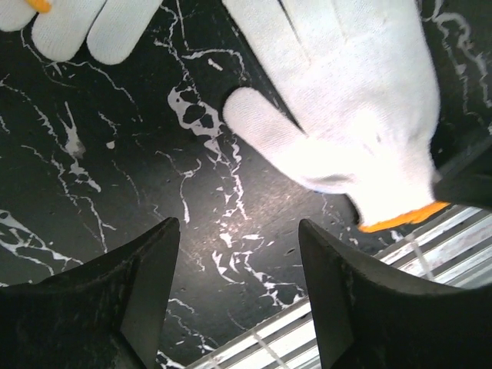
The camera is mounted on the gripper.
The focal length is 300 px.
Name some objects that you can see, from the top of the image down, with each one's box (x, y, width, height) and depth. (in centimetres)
- white glove: [223, 0, 224, 232], 21.0 cm
- white glove: [0, 0, 162, 65], 18.3 cm

